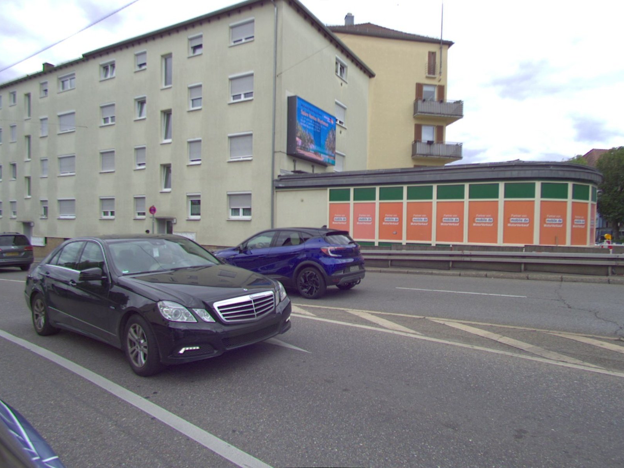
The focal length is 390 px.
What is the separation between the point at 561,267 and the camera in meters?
10.9

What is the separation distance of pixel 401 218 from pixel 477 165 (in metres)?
3.37

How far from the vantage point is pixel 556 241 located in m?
13.1

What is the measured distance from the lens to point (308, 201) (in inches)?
696

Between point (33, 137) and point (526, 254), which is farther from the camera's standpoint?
point (33, 137)

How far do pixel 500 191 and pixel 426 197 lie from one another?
263 cm

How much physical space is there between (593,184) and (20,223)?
3678 centimetres

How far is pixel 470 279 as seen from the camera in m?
11.4

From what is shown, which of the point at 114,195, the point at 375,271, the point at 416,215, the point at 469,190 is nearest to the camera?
the point at 375,271

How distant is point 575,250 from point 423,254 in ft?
14.1

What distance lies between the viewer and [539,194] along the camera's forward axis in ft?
43.0

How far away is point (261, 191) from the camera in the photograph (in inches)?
747

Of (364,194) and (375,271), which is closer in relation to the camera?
(375,271)

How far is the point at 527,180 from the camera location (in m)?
13.2

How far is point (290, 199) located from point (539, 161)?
10.2m

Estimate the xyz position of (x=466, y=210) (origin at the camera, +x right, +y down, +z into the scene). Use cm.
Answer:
(571, -84, 1411)

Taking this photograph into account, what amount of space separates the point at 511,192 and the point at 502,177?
59 cm

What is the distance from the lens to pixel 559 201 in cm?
1311

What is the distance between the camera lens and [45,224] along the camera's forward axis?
1141 inches

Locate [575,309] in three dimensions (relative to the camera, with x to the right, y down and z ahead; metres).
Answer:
(4.75, 1.32, 6.84)

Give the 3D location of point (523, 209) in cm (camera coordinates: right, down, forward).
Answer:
(739, -84, 1328)

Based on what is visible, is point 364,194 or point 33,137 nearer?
point 364,194

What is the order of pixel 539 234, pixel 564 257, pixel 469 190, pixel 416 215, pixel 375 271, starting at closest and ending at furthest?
pixel 375 271 → pixel 564 257 → pixel 539 234 → pixel 469 190 → pixel 416 215
